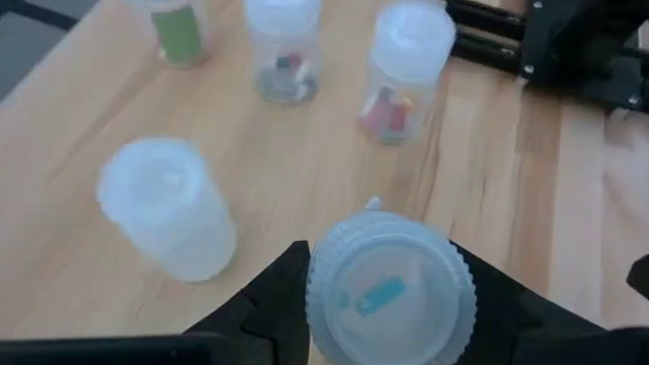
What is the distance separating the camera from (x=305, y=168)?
18.4 centimetres

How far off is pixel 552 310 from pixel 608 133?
0.410 metres

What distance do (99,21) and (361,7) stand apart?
0.147 metres

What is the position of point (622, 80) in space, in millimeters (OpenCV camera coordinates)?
(297, -101, 387)

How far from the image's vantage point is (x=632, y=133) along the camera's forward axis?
388 millimetres

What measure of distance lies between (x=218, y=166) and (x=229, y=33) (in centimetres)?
8.4

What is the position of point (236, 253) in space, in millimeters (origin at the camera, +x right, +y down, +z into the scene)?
(-36, 30, 164)

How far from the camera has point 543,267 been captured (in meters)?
0.320

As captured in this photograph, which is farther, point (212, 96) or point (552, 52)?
point (552, 52)

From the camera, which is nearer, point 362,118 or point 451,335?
point 451,335

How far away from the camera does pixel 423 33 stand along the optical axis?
153 mm

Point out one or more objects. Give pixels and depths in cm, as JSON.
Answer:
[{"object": "light-wood shelf", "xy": [84, 113], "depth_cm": 19.0}, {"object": "small pale translucent ribbed-cap bottle", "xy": [390, 299], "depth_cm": 7.7}]

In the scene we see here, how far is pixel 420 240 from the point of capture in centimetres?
7.7

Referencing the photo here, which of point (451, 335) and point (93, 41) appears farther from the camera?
point (93, 41)

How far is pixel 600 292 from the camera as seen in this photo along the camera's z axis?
0.312 metres

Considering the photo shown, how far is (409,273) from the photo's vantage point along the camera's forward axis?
0.254 feet

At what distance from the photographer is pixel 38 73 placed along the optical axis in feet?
0.654

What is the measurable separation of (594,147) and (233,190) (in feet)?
1.203
